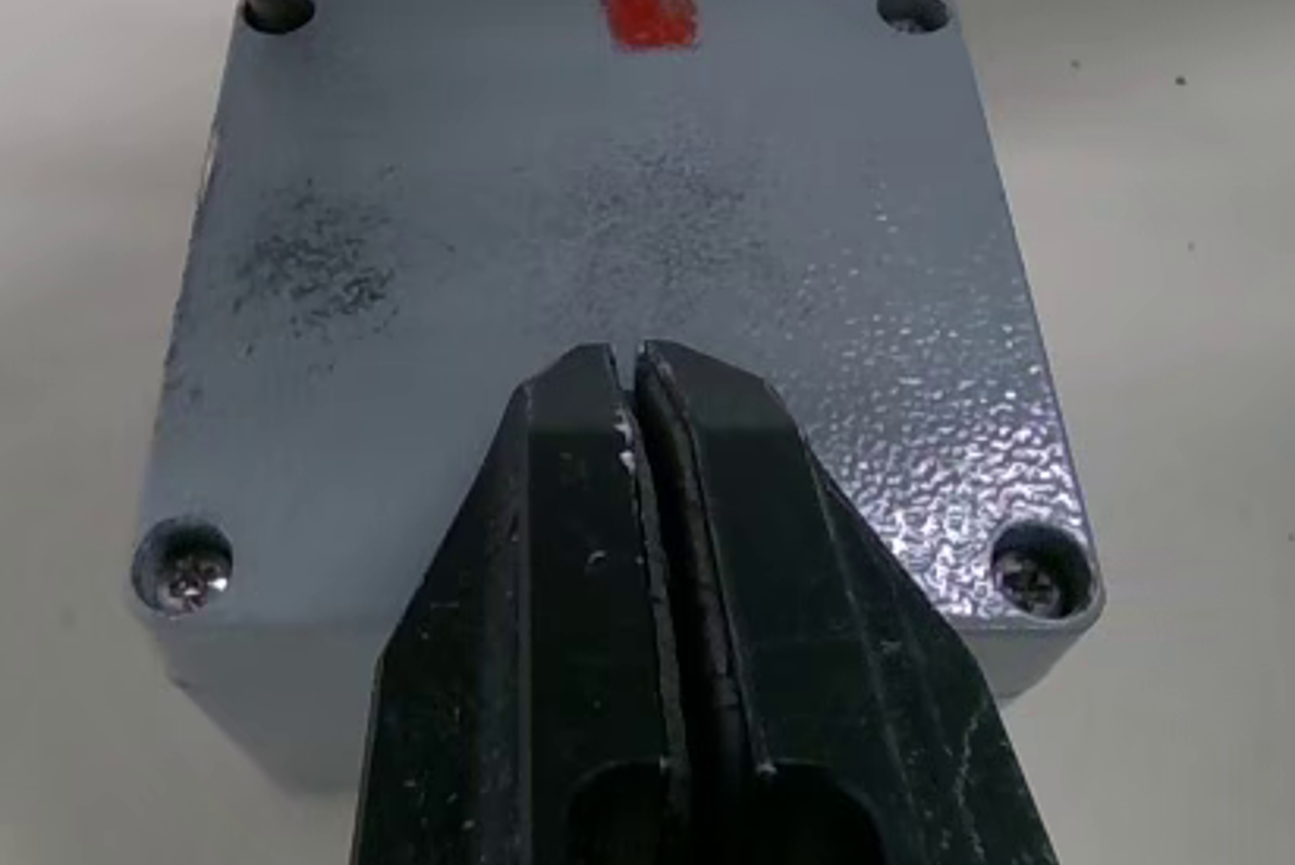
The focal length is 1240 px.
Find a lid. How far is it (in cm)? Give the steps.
Pixel: (608, 309)
Opposite edges: (158, 410), (1027, 289)
Size in the image = √((1027 - 158)² + (410 - 289)²) = 877 px
Real size ≈ 7.6 cm
Depth = focal length × real size / size in the image = 1240 × 7.6 / 877 = 10.7 cm
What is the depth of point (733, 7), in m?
0.127
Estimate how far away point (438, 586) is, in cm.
7.5
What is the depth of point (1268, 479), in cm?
14.8
